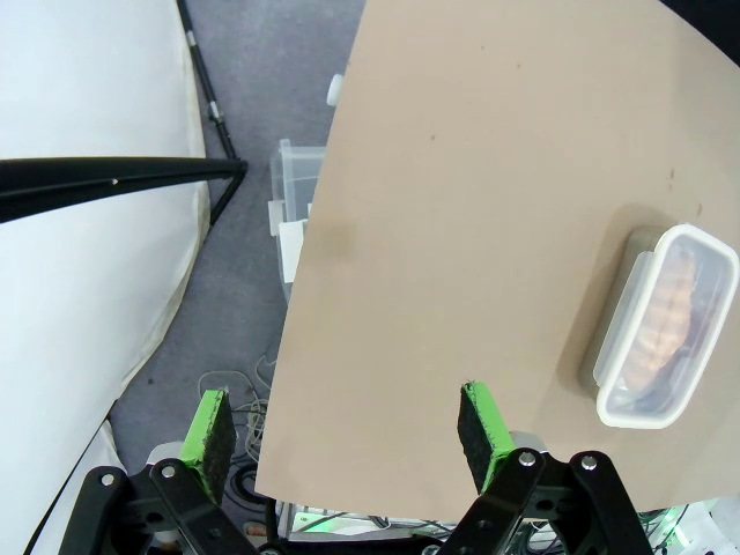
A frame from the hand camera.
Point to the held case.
no held case in this image
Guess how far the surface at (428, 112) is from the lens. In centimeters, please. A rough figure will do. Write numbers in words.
thirty centimetres
